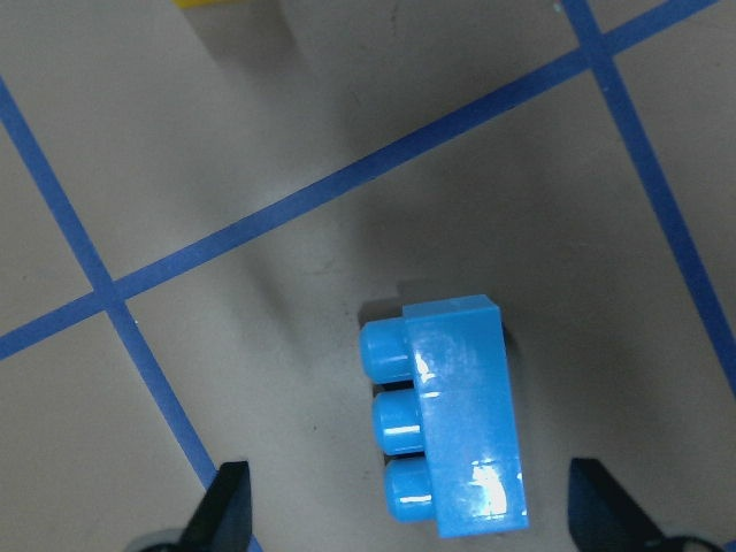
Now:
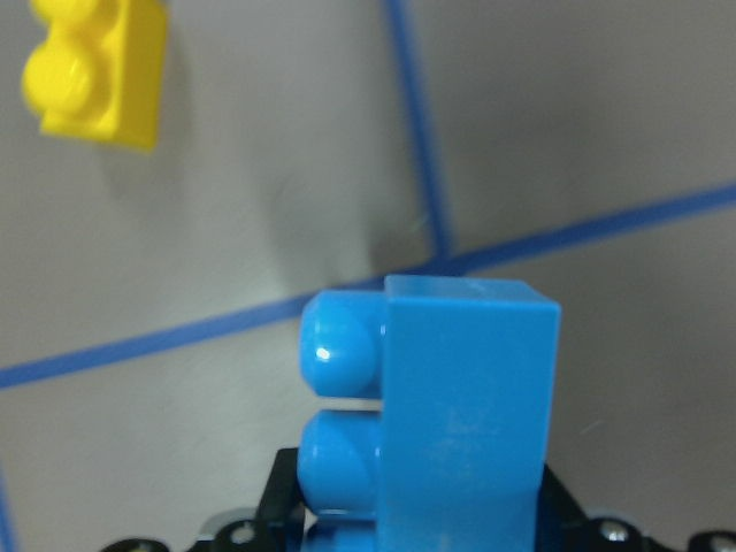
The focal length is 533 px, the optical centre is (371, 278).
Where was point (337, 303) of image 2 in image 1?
moved
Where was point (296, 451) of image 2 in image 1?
moved
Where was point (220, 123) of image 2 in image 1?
out of view
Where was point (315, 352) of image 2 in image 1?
moved
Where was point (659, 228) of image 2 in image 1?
out of view
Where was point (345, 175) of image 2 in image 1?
out of view
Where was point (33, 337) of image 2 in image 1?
[221, 144]
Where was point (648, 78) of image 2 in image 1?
out of view
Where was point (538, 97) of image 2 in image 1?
out of view
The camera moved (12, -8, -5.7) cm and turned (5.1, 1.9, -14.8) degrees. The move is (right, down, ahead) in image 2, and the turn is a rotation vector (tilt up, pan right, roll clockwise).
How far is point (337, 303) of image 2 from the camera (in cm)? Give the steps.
Same point in image 1: it moved, so can't triangulate
Depth by eye ~ 14.8 cm
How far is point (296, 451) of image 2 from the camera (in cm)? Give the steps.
Same point in image 1: it moved, so can't triangulate
Depth by eye ~ 15.1 cm
